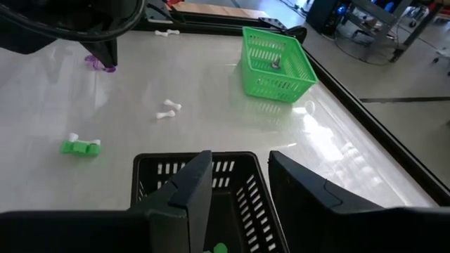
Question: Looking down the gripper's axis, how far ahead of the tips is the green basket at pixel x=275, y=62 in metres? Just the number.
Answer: 0.383

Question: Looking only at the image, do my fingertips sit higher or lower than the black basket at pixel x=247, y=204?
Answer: higher

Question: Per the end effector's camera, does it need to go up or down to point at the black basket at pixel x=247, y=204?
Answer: down

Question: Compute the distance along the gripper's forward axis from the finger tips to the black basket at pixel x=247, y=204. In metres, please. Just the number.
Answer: 0.082

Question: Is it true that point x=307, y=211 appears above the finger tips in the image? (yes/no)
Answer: no

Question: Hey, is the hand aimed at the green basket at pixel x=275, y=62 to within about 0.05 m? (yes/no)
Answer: no

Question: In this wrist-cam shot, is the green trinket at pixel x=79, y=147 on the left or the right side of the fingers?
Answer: left

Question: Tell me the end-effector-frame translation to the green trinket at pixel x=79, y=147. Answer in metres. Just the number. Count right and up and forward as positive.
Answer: -0.157, -0.047, 0.112

